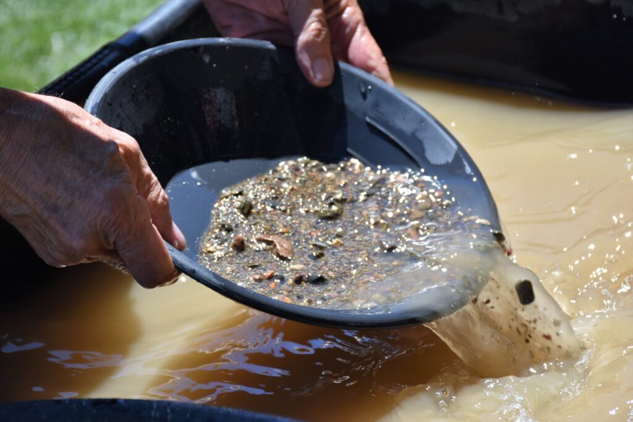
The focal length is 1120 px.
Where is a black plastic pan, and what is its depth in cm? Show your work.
Position in the image: (266, 130)
Endpoints: (101, 83), (500, 228)
Apparent size = sqrt((500 - 101)**2 + (228 - 83)**2) = 425 px
Physical size ~ 34.0 cm
Distance = focal length * physical size / apparent size = 1120 * 34.0 / 425 = 89.6 cm
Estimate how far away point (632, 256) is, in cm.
86.3
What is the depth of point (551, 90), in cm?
110.5
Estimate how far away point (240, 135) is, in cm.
92.2
